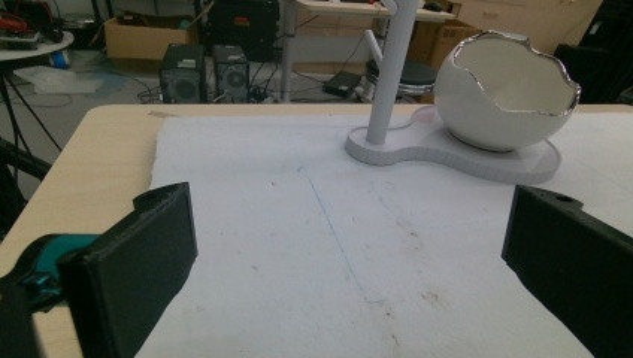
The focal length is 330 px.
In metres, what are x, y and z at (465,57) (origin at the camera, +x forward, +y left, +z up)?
(0.362, -0.167, 0.137)

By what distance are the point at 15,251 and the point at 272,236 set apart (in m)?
0.176

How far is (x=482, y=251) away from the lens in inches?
9.69

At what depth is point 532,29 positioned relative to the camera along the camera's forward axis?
2.718 meters

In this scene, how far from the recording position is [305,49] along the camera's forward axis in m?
2.348

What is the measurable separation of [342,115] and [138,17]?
2.620m

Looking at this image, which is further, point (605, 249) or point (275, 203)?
point (275, 203)

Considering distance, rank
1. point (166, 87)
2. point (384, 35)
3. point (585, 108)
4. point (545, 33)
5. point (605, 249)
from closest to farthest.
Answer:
point (605, 249) → point (585, 108) → point (166, 87) → point (384, 35) → point (545, 33)

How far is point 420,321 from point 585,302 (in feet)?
0.450

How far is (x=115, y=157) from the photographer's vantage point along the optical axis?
0.325 meters

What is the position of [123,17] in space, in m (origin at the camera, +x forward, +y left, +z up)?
(2.329, 1.403, 1.176)

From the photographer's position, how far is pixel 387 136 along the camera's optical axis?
1.162ft

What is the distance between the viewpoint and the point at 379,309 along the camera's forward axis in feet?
0.639

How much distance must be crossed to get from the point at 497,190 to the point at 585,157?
185 millimetres

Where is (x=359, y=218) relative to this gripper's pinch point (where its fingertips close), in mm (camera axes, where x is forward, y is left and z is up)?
(147, -24, -24)

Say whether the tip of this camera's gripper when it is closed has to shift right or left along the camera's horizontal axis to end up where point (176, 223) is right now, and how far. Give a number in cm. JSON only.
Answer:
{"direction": "left", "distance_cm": 4.4}

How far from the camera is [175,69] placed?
1358mm

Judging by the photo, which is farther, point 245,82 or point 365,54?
point 365,54

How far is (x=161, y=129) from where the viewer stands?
0.344 metres

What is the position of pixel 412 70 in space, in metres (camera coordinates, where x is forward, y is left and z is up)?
(1.376, -0.409, 0.461)

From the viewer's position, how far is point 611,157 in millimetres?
412

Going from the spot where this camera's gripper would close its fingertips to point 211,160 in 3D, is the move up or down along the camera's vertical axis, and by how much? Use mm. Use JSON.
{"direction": "up", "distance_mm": 25}

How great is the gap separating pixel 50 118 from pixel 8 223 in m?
0.905

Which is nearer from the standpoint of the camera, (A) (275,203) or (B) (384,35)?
(A) (275,203)

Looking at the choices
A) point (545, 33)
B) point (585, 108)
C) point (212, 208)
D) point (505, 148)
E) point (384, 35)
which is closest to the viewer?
point (212, 208)

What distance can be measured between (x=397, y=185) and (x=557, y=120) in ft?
0.532

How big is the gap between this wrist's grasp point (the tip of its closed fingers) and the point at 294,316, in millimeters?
104
